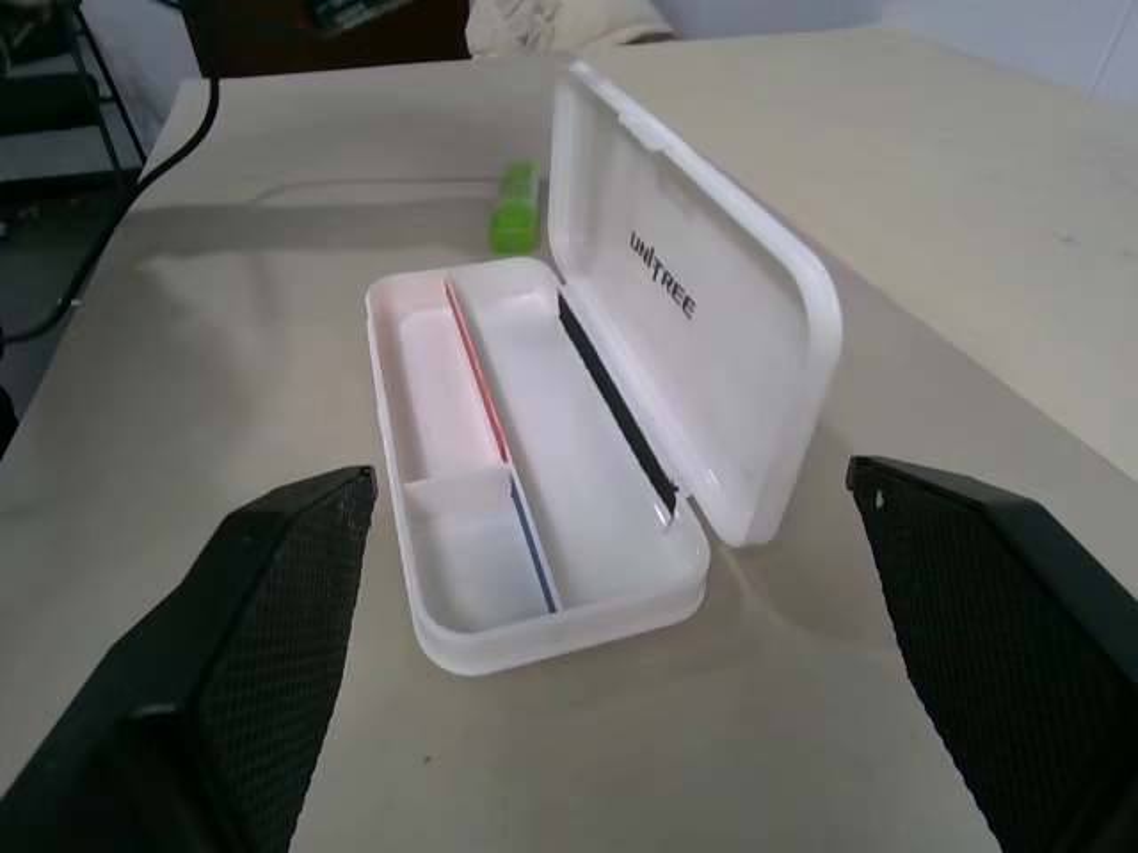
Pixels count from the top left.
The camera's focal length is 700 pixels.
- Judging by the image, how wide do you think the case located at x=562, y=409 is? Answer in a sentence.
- That'd be about 13.6 cm.
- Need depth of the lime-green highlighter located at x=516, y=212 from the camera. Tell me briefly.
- Close to 36.9 cm.
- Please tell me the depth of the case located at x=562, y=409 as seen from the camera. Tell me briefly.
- Around 27.1 cm.
